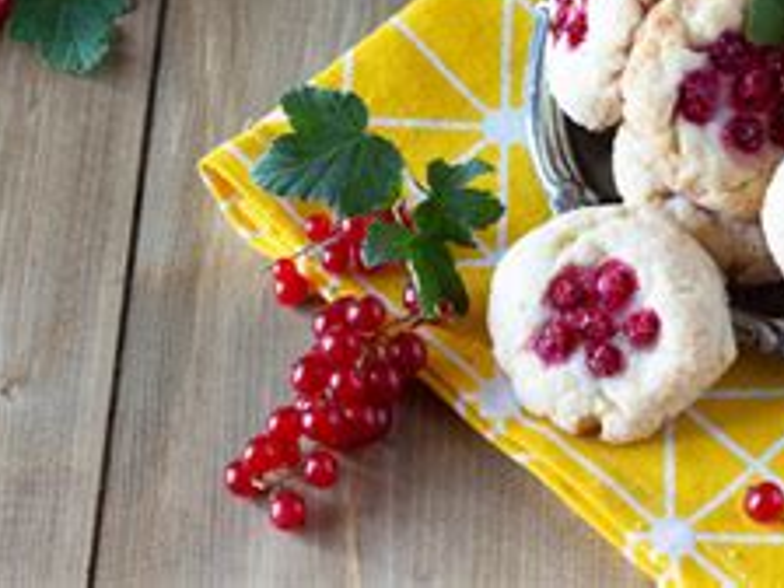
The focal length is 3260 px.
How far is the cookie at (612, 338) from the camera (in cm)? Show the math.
Edge pixels: (486, 324), (733, 324)
Actual size: about 6.1 cm
Size in the image = 733 - 486 = 247 px
Distance = focal length * actual size / size in the image = 3260 * 6.1 / 247 = 80.5 cm
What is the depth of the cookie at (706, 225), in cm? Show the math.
Edge pixels: (612, 152), (779, 276)
Actual size: about 5.2 cm
Size in the image = sqrt((779 - 612)^2 + (276 - 152)^2) = 208 px
Distance = focal length * actual size / size in the image = 3260 * 5.2 / 208 = 81.5 cm
